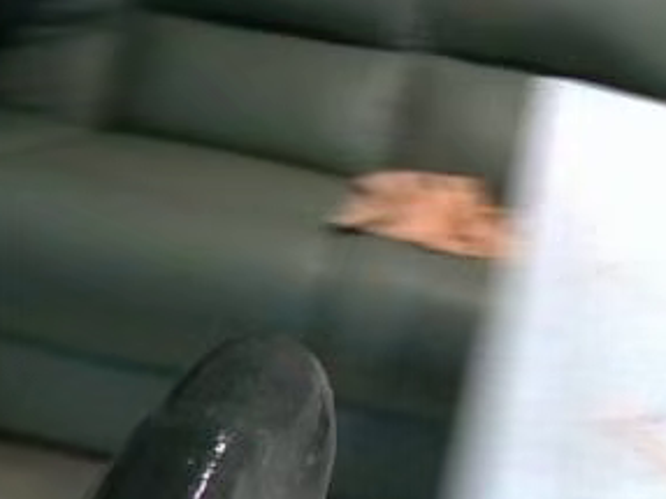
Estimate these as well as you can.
[INFO] lens-to-point at [655, 474] distance: 11.0 in
[INFO] z offset the point at [655, 258] from the point at [660, 479]: 7.6 in
[INFO] less depth (the point at [585, 268] vs the point at [319, 384]): the point at [319, 384]
[INFO] distance the point at [655, 258] to the point at [634, 319]: 3.5 in
